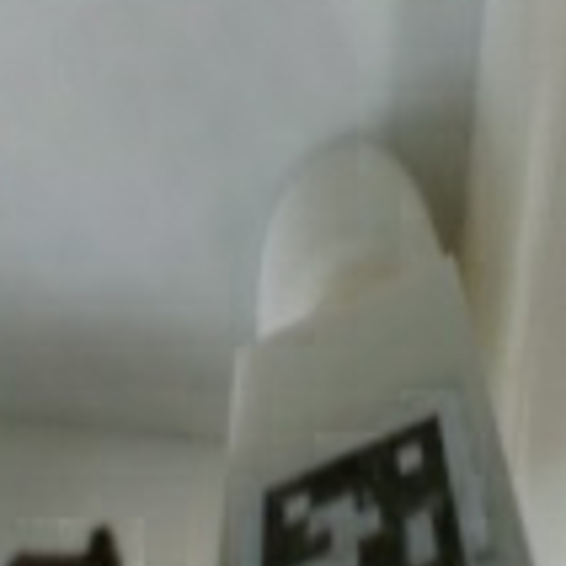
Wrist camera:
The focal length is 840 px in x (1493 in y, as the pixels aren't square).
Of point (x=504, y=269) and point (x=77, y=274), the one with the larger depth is point (x=77, y=274).
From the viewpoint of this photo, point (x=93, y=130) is 14.9 cm away.
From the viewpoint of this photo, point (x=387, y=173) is 14.3 cm away.
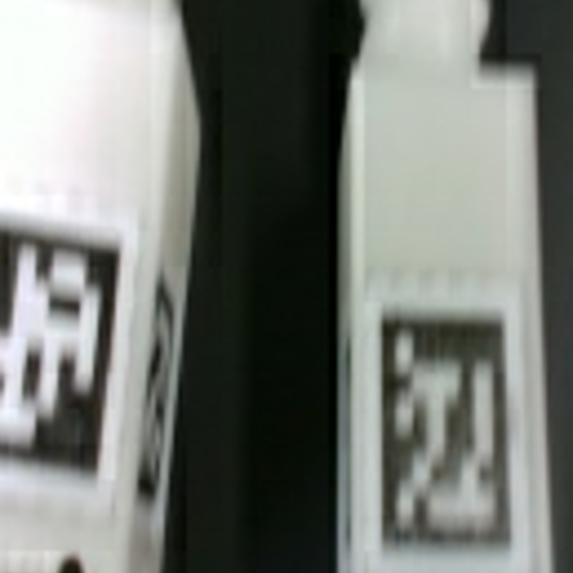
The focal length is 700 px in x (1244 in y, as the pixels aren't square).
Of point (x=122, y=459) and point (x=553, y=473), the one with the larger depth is point (x=553, y=473).
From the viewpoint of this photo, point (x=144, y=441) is 11.6 cm away.
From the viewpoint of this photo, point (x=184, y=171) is 13.2 cm away.
